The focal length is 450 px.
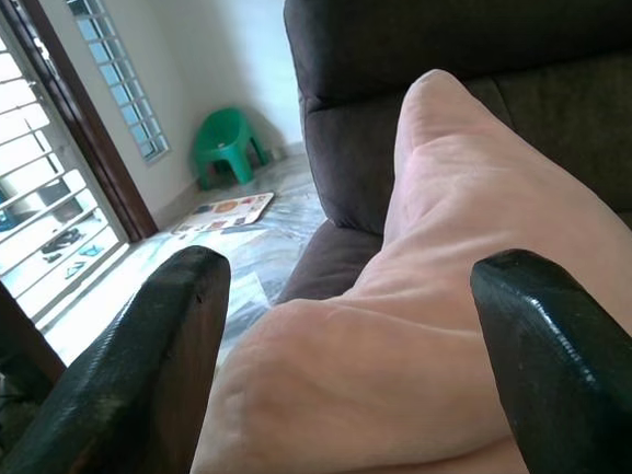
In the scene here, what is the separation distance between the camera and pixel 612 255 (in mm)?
218

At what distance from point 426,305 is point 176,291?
10.8cm

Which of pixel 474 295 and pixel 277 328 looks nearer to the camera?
pixel 474 295

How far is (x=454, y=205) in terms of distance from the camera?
23.8 centimetres

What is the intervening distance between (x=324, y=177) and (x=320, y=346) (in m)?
0.532

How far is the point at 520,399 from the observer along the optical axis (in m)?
0.078

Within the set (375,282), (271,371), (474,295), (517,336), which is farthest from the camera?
(375,282)

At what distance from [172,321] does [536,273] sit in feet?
0.212

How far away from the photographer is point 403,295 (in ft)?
0.557

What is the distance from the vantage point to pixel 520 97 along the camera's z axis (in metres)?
0.543

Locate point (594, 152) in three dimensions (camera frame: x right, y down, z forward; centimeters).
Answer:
(33.3, -10.1, 52.2)

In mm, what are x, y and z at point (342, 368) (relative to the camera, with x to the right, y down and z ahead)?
(8, 39, 130)

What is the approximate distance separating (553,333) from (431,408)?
68 mm

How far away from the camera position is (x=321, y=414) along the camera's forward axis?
0.123 metres

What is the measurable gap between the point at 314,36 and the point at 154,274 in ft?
1.923

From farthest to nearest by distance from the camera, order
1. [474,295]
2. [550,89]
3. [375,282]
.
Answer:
1. [550,89]
2. [375,282]
3. [474,295]

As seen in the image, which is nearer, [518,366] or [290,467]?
[518,366]

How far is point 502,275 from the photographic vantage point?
0.088 metres

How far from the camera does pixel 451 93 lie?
1.201 feet

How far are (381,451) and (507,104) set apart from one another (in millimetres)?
530

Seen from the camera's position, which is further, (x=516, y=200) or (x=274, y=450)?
(x=516, y=200)

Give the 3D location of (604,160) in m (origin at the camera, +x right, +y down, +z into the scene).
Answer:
(0.344, -0.092, 0.521)

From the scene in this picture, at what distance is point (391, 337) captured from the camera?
0.140m
